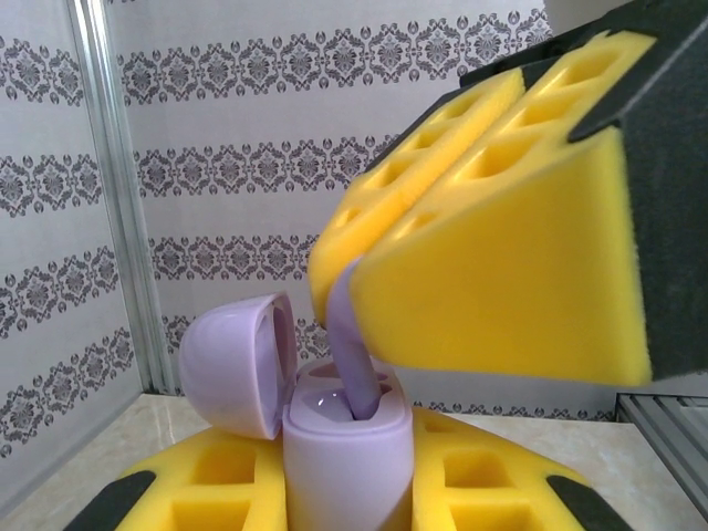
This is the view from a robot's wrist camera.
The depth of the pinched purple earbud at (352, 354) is 0.068 m.
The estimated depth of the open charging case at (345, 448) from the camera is 0.058 m.
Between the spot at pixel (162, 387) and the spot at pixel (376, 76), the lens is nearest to the spot at pixel (376, 76).
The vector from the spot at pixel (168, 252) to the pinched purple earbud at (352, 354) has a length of 0.685 m.
